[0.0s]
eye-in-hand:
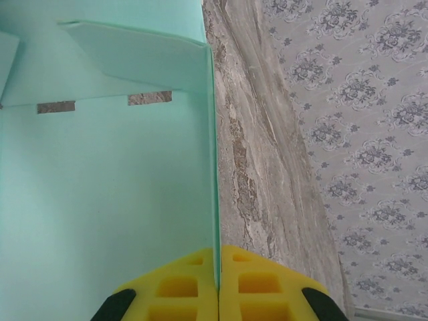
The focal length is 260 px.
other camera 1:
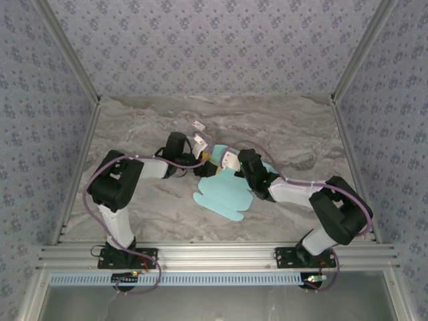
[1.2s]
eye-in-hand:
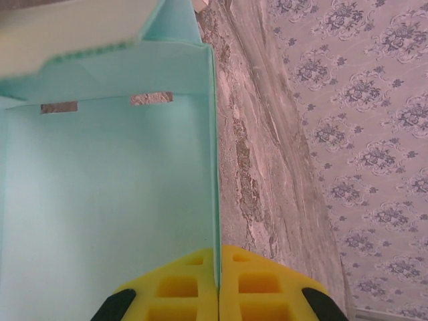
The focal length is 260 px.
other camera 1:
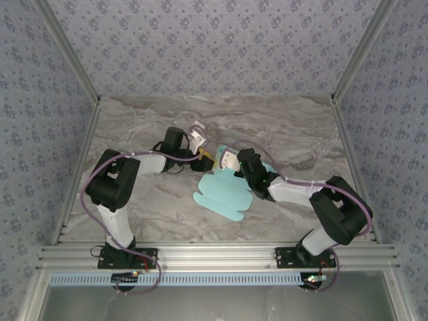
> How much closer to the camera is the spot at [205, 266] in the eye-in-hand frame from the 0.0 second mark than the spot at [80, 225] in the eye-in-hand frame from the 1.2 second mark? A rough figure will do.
5 cm
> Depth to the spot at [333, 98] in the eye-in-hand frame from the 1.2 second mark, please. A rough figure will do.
44 cm
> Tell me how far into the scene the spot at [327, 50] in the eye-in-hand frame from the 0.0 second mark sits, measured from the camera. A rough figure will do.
42 cm
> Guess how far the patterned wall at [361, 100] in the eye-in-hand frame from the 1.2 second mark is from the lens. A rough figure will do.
42 cm
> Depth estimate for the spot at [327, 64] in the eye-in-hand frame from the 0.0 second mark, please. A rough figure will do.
42 cm
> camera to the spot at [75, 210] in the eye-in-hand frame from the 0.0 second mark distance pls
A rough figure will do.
13 cm
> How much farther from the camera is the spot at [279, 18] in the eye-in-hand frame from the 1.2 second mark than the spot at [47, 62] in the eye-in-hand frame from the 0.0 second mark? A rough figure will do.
30 cm
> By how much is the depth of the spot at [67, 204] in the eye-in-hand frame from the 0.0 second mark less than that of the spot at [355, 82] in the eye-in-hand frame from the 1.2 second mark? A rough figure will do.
28 cm
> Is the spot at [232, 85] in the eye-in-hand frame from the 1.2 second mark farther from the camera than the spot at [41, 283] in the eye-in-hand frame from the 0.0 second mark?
yes
